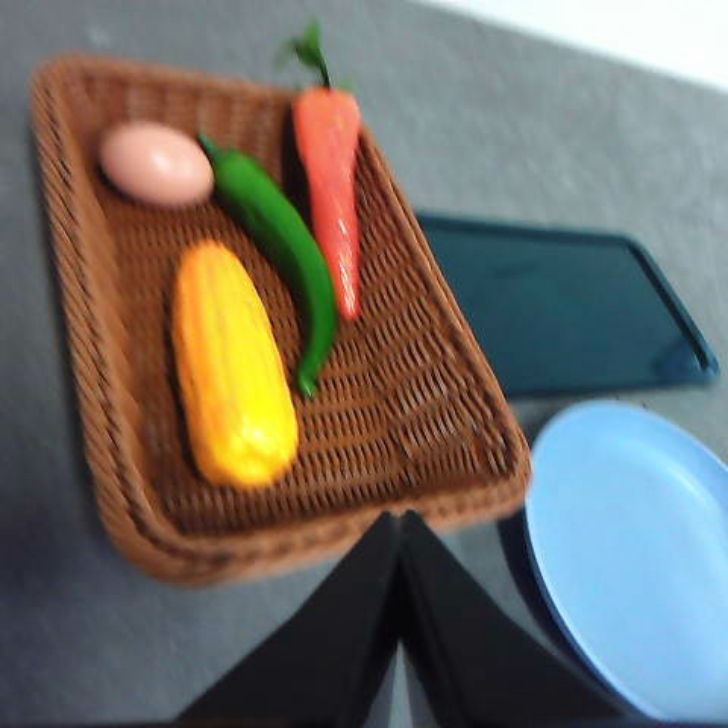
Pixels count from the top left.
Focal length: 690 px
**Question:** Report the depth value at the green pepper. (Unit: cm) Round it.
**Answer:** about 41 cm

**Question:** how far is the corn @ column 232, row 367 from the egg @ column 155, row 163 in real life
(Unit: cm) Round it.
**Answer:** about 15 cm

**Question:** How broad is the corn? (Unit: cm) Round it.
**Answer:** about 5 cm

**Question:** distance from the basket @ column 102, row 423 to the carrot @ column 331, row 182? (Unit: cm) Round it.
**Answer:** about 22 cm

